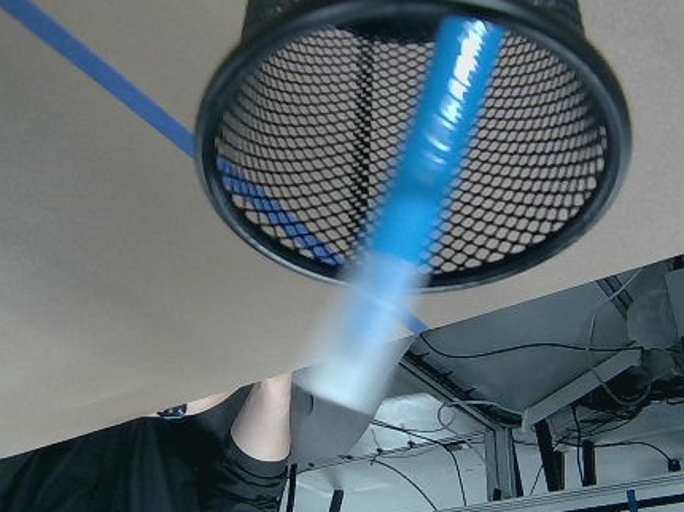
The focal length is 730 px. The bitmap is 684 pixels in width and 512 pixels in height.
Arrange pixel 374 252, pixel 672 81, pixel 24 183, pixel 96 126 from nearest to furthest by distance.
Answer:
1. pixel 374 252
2. pixel 672 81
3. pixel 96 126
4. pixel 24 183

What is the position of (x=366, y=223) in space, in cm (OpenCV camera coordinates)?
(0.7, -0.9, 19.9)

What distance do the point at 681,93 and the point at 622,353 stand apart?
5.482 ft

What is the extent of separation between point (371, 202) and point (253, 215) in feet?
0.13

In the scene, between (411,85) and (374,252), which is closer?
(374,252)

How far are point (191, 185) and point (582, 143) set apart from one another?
0.18 m

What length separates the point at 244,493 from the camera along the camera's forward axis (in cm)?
102.3

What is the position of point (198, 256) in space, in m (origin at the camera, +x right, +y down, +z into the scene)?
(-0.068, 0.001, 0.349)

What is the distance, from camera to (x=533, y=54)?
7.63 inches

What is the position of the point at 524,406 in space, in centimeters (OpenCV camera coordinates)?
(53.1, 43.8, 210.6)

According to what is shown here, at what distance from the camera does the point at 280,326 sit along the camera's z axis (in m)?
0.40

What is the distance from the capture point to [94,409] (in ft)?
1.65

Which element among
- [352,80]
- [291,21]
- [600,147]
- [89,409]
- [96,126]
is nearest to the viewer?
[291,21]

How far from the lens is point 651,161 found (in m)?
0.28

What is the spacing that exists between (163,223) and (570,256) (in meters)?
0.18

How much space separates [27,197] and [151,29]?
11.5 cm

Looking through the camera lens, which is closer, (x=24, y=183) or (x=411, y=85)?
(x=411, y=85)

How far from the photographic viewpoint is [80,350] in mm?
433

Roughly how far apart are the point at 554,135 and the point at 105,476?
0.90 metres

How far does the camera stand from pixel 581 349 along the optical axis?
5.895ft

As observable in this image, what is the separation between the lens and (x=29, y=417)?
1.701 feet

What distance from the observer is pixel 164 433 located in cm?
103.4
